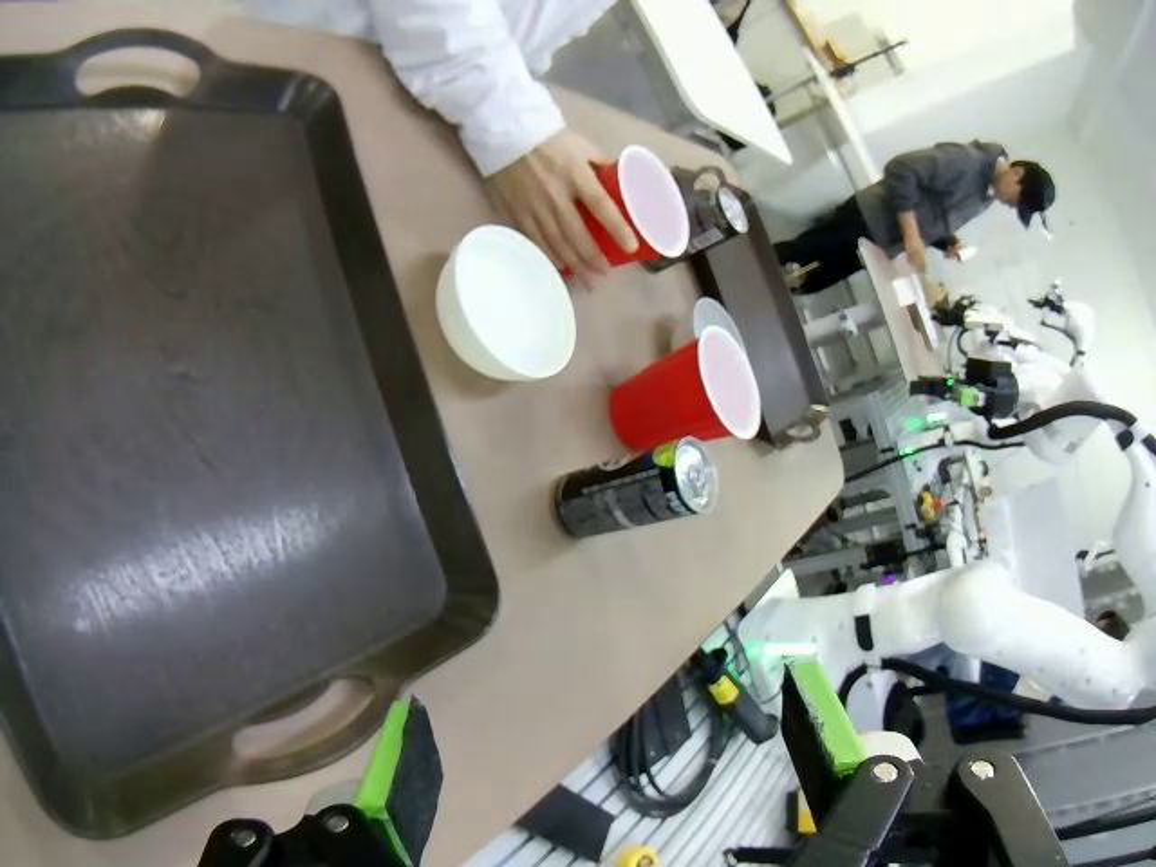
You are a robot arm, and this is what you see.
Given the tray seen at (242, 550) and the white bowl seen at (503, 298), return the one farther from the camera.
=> The white bowl
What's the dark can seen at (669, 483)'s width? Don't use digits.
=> Five centimetres
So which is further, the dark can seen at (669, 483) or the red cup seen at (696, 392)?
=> The red cup
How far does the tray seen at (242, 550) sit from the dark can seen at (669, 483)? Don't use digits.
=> Twenty-five centimetres
